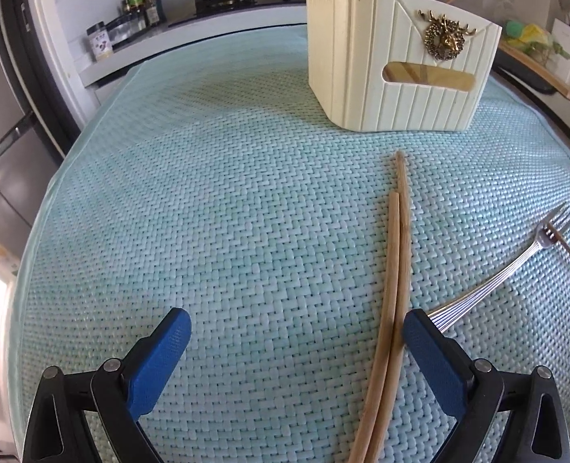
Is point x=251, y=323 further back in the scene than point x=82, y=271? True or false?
false

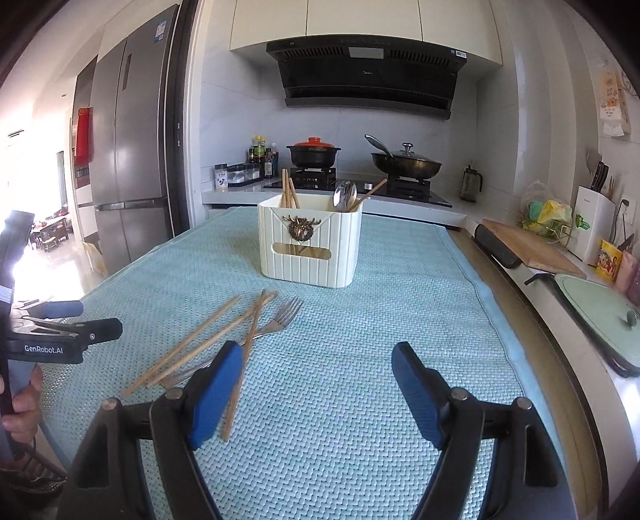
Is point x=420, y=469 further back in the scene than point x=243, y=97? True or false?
false

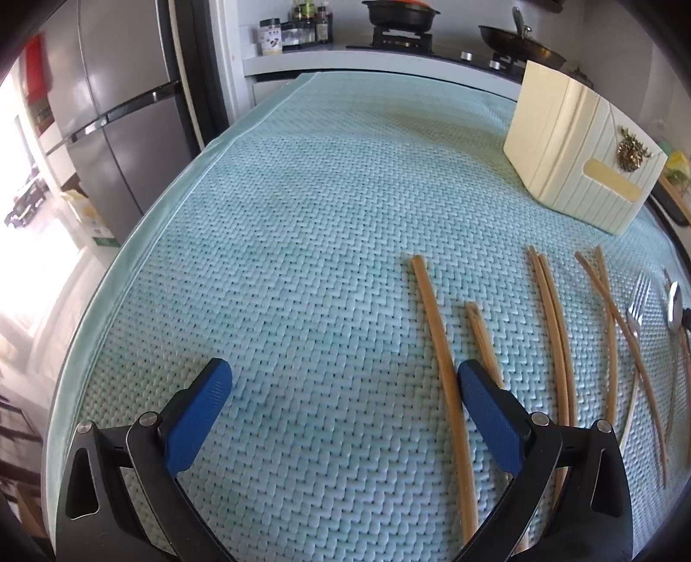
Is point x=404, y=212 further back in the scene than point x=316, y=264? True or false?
true

